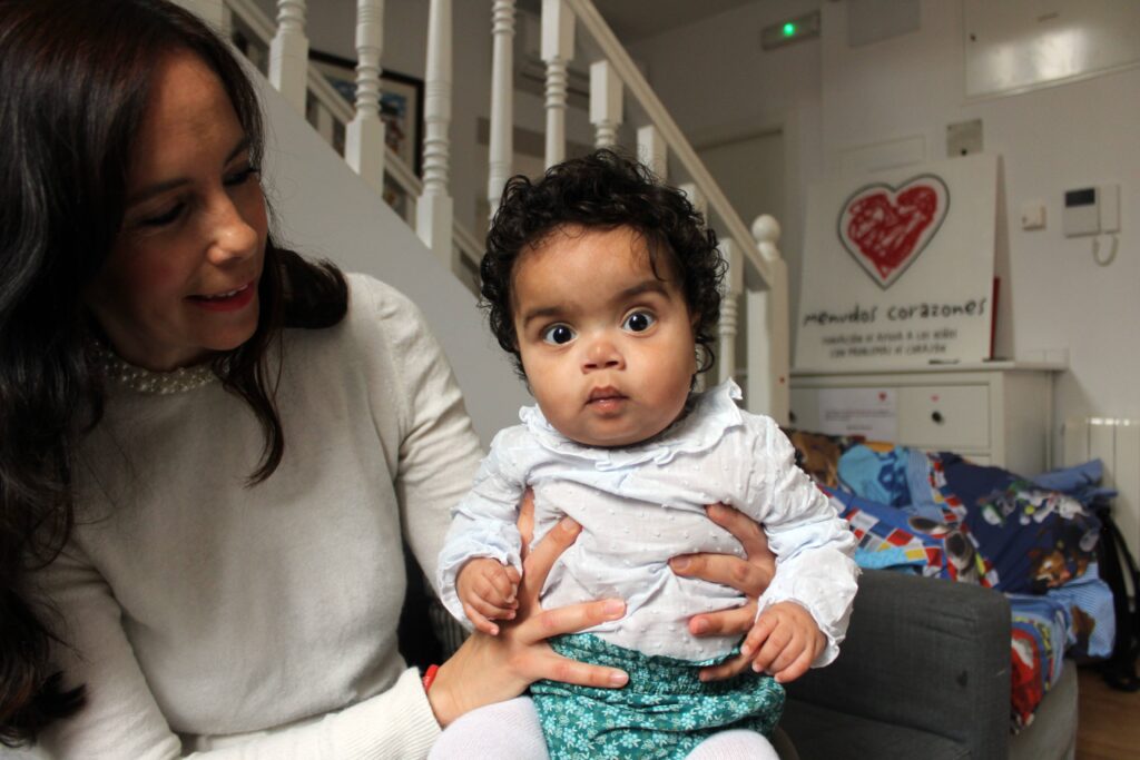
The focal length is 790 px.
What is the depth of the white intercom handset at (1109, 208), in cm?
312.3
